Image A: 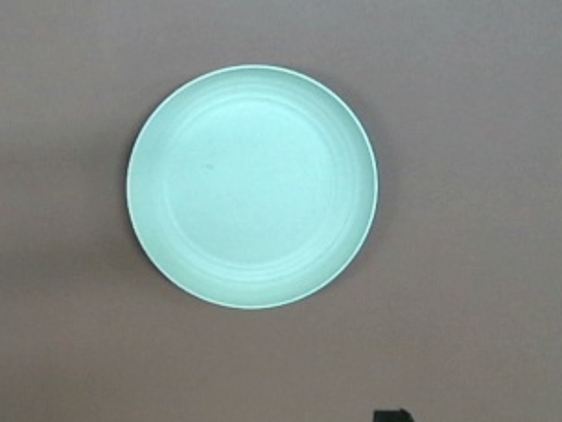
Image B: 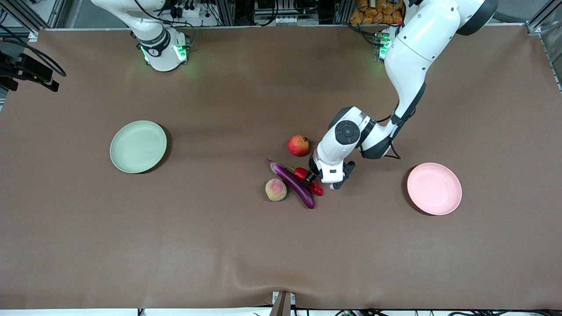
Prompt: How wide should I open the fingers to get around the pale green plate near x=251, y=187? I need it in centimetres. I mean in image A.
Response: 22.7

